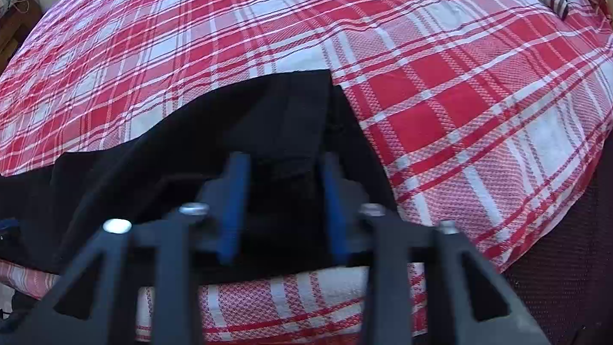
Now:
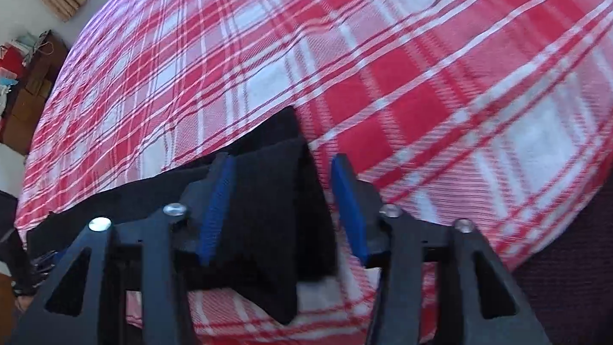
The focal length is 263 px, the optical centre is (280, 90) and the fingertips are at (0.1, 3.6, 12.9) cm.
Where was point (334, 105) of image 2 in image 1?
[380, 91]
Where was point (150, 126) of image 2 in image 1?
[141, 94]
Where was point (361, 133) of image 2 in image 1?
[413, 117]
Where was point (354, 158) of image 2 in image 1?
[407, 138]
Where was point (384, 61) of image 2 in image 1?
[425, 62]
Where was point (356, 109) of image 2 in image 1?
[404, 96]
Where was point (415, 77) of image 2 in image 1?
[454, 78]
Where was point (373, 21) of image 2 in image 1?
[410, 30]
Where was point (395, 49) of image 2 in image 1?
[433, 54]
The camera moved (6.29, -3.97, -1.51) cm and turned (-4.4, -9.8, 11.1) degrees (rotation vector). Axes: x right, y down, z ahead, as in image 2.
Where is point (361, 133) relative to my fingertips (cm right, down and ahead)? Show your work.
Same point in image 1: (413, 117)
Lens distortion: too large to triangulate
Depth by eye ≈ 15.4 cm
Right of the camera ≈ 5.0 cm
Down from the camera ≈ 2.7 cm
From the fingertips = (right, down, depth) - fingertips = (5.0, 2.7, 15.4) - (0.1, 3.6, 12.9) = (4.9, -0.9, 2.5) cm
Between the fingers? no
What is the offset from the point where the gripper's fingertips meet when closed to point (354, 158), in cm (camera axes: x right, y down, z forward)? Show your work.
Same point in image 1: (407, 138)
Lens distortion: too large to triangulate
Depth by eye ≈ 14.6 cm
Right of the camera ≈ 4.4 cm
Down from the camera ≈ 4.0 cm
From the fingertips = (right, down, depth) - fingertips = (4.4, 4.0, 14.6) - (0.1, 3.6, 12.9) = (4.3, 0.4, 1.7) cm
Between the fingers? no
